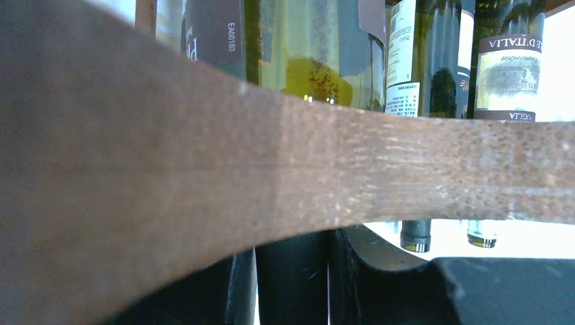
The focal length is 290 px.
In the pointing direction, the distance still to close between the jaws and the wine bottle at pixel 424,25 is 0.177 m.
Relative to the end effector, the wine bottle at pixel 424,25 falls on the right.
